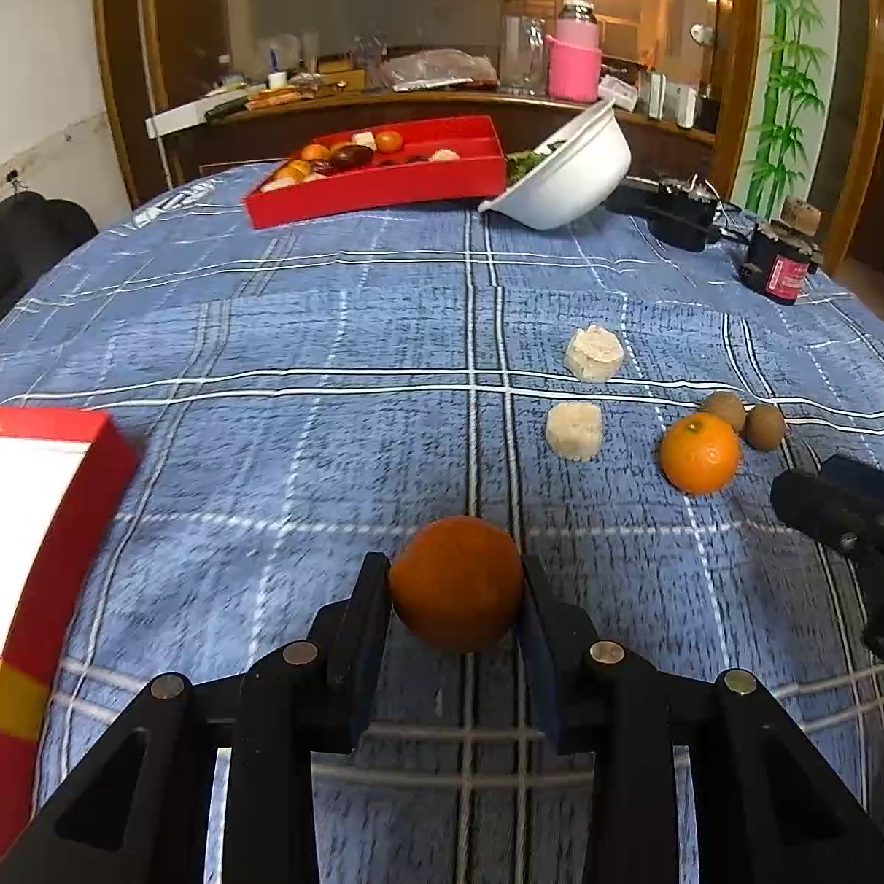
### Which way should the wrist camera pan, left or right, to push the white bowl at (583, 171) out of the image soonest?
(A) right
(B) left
B

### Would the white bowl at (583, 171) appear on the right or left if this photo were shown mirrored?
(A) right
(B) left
B

